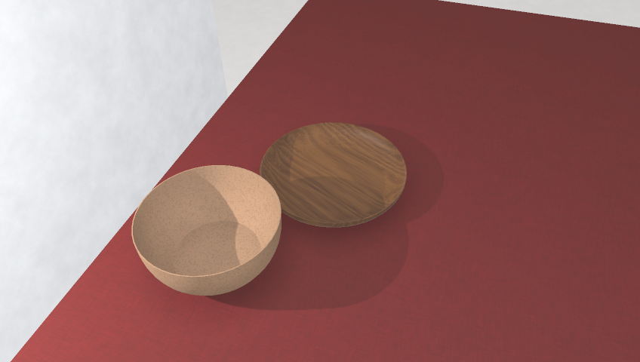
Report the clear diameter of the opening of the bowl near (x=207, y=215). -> 15.0 cm.
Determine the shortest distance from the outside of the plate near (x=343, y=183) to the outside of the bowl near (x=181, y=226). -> 1.7 cm.
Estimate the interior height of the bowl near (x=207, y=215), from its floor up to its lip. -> 6.6 cm.
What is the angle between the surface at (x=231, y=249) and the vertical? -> 90 deg.
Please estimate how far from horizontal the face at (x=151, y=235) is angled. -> 68 deg.
